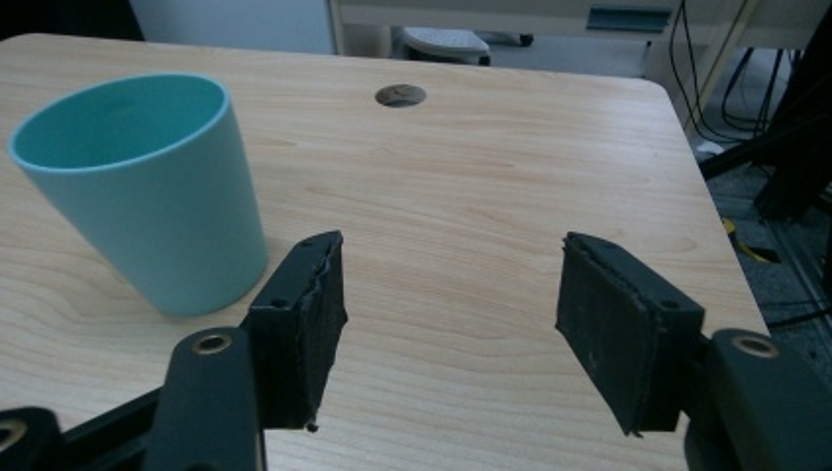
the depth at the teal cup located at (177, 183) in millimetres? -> 172
